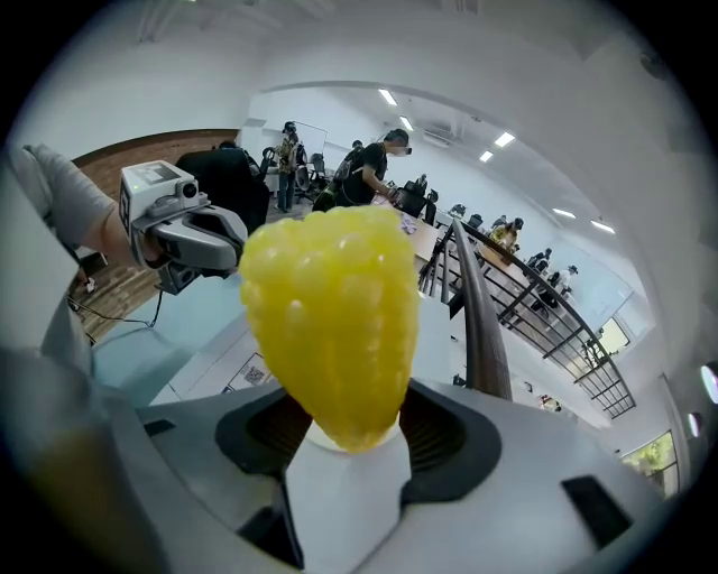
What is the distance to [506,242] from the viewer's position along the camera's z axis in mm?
2318

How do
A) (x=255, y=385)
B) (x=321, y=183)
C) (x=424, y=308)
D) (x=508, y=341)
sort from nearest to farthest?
(x=255, y=385) → (x=424, y=308) → (x=508, y=341) → (x=321, y=183)

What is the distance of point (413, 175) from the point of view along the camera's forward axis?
4.634 m

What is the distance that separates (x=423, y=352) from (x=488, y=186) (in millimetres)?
6528

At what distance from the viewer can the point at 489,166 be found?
3739mm

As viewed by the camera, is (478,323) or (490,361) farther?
(478,323)

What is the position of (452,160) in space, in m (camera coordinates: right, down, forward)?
(2.870, -4.131, 4.084)

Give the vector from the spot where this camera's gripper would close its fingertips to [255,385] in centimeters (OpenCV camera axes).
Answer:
(-9.9, 3.9, 3.7)

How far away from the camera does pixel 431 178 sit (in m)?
4.531

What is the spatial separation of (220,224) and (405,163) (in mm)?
6226

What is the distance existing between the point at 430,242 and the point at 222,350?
5.540ft

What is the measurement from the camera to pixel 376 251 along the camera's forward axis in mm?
61

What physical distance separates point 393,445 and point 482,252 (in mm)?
2906

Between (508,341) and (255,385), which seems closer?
(255,385)

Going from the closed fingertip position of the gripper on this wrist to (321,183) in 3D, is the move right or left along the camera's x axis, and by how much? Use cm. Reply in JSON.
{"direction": "left", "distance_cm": 90.3}

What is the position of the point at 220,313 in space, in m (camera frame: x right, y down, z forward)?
(-0.439, 0.061, 0.445)

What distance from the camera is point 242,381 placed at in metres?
0.141

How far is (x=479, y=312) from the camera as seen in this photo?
387 mm

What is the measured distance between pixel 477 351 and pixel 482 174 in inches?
252.44

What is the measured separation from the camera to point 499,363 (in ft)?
0.859

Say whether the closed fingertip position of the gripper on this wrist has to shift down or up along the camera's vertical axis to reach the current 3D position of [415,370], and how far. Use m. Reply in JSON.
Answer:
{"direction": "down", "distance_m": 0.052}

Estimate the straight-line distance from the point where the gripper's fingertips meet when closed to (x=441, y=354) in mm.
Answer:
202

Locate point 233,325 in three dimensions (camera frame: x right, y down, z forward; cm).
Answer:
(-15.7, 4.0, 18.2)

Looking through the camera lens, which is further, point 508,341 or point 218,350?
point 508,341

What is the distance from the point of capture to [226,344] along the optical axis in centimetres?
16.1

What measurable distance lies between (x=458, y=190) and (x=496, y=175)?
4.526 ft

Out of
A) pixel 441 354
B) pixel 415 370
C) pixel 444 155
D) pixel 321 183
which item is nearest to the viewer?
pixel 415 370
